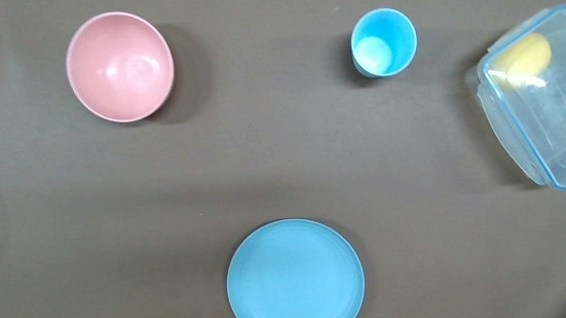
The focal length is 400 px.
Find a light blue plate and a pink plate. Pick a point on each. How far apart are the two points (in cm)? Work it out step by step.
Light blue plate: at (295, 273), depth ≈ 59.9 cm
Pink plate: at (118, 62), depth ≈ 54.5 cm
Offset across the image ≈ 38.5 cm
Depth offset = 59.9 − 54.5 = 5.4 cm
Distance = √(offset across the image² + depth offset²) = √(38.5² + 5.4²) = 38.9 cm
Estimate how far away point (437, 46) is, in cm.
54.9
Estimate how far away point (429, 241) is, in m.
0.590
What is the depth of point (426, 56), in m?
0.551
